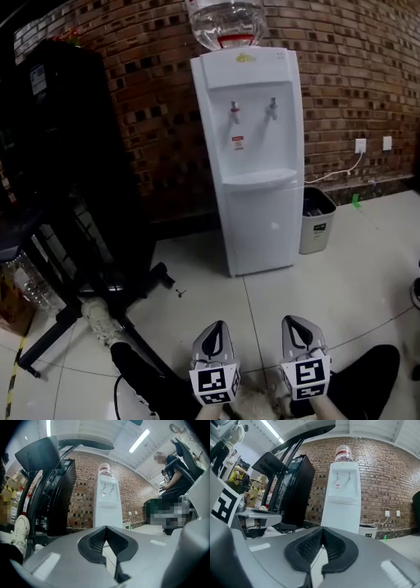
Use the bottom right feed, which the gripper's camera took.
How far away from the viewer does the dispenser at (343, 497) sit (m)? 0.416 m.
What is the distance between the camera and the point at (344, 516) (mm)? 413 mm.
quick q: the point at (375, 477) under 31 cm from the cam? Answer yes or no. No.
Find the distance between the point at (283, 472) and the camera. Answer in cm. 52.4 cm.
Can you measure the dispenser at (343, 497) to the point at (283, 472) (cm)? 60.0 cm.
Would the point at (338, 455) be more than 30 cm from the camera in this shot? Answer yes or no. Yes.
